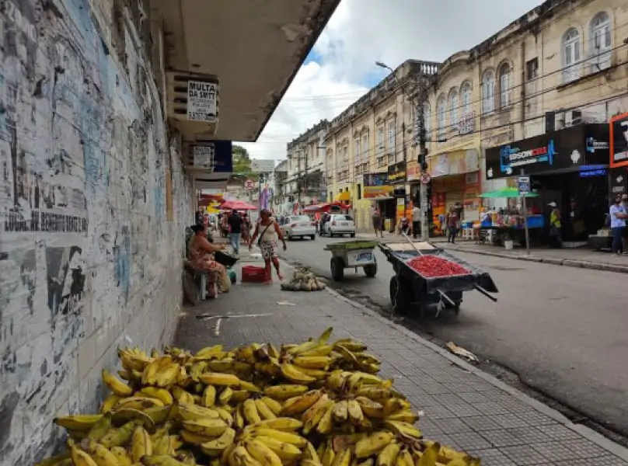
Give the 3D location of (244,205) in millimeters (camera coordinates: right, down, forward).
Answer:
(-4088, -1621, 28984)

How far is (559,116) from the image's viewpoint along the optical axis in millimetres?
19797

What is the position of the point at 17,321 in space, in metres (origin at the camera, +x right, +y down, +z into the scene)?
(-0.90, 0.27, 1.50)

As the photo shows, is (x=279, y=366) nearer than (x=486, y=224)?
Yes

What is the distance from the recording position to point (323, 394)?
2.47 metres

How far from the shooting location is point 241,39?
642cm

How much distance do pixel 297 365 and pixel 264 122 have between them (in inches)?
367

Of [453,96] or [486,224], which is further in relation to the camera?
[453,96]

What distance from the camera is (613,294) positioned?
9.23 metres

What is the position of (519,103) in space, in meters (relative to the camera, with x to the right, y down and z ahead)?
(9.14, -5.76, 21.94)

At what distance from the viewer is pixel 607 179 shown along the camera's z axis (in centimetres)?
1839

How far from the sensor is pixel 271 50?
6801 mm

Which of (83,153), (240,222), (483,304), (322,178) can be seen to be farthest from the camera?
(322,178)

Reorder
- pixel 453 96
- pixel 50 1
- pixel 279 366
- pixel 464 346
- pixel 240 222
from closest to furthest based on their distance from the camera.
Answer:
pixel 50 1
pixel 279 366
pixel 464 346
pixel 240 222
pixel 453 96

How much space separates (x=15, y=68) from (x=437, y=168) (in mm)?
26408

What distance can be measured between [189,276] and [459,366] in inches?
223

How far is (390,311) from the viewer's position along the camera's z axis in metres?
8.77

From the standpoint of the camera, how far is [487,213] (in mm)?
22188

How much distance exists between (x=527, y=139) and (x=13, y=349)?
20408 mm

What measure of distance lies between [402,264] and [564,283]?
16.0 ft

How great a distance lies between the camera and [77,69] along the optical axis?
2092mm

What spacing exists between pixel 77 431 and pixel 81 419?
45 millimetres

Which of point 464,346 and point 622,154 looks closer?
point 464,346
